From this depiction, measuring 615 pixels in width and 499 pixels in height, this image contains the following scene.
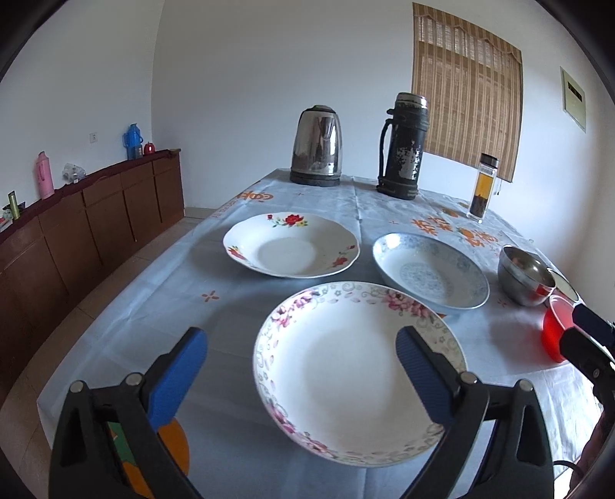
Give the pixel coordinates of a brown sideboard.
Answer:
[96,215]

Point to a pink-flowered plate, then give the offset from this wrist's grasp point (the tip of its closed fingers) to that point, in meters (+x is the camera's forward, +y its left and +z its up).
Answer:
[357,372], offset (0.044, -0.047, -0.056)

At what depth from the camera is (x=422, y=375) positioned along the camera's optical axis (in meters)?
0.08

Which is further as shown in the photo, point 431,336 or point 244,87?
point 244,87

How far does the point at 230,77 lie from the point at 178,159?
999 mm

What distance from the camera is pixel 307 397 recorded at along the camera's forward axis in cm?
15.3

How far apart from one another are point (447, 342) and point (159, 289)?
312mm

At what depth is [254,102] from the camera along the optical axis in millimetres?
1673

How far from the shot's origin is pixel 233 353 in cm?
18.8

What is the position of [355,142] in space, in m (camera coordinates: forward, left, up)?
(1.715, -0.451, 0.982)

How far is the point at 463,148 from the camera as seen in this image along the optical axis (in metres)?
1.50

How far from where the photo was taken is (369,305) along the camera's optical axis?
0.23 m

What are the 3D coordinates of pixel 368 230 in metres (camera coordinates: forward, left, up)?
(0.422, -0.126, 0.060)

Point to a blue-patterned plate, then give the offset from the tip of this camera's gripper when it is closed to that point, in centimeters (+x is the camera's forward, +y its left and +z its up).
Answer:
(430, 265), offset (19.2, -20.0, 3.0)

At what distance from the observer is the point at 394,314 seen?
221mm

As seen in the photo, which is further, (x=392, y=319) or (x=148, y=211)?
(x=148, y=211)

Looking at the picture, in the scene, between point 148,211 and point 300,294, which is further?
point 148,211

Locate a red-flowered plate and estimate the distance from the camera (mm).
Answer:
(292, 246), 343 mm

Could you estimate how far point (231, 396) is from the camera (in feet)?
0.50

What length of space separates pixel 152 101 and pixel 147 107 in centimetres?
9.0

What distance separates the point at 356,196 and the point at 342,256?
372mm
